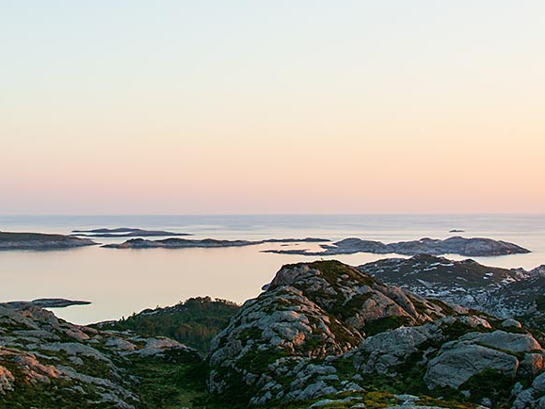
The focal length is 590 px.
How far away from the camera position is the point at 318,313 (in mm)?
71856

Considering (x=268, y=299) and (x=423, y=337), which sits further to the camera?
(x=268, y=299)

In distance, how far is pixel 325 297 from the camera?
77.5 m

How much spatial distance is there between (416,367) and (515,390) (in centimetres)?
975

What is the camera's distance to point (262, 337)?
64.0 m

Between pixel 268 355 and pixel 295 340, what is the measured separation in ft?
14.3

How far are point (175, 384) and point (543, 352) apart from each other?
122 ft

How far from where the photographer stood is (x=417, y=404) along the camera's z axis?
36.8 meters

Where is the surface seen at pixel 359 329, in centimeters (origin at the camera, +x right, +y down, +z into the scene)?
(966, 1474, 7363)

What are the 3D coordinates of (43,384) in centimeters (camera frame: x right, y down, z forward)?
(-2229, 1770, 5520)

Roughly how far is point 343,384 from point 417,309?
31329 mm

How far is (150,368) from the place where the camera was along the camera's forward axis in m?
75.3

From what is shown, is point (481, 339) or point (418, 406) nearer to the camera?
point (418, 406)

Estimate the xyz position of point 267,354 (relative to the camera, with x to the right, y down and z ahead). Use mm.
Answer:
(-826, 15029, 60600)

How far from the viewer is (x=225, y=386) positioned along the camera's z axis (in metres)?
61.1

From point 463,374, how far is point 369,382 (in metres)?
7.34

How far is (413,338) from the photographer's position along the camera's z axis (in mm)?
57492

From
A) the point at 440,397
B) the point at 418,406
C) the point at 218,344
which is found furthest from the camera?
the point at 218,344

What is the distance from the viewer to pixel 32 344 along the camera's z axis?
70275 millimetres

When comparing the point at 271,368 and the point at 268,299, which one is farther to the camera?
the point at 268,299

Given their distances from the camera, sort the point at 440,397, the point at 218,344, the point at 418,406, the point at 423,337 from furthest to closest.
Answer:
the point at 218,344
the point at 423,337
the point at 440,397
the point at 418,406

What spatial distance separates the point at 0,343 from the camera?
218 ft

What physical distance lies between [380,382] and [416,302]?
32045 mm
